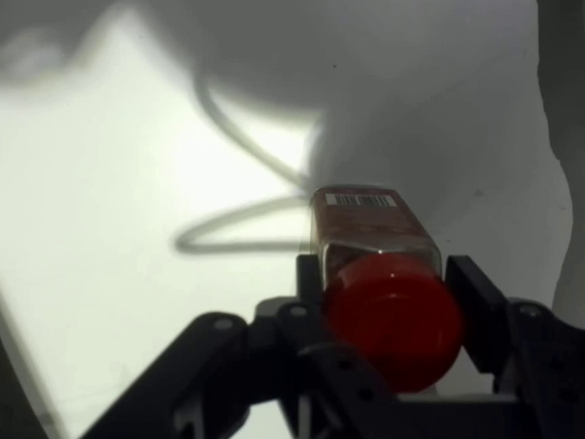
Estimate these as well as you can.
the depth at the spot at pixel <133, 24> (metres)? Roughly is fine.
Depth: 0.25 metres.

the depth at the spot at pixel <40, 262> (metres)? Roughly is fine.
Depth: 0.28 metres.

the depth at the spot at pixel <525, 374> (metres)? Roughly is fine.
Depth: 0.09 metres.

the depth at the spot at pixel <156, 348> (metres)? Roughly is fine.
Depth: 0.29 metres.

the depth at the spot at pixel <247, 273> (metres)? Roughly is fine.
Depth: 0.27 metres.

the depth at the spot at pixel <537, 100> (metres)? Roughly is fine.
Depth: 0.23 metres.

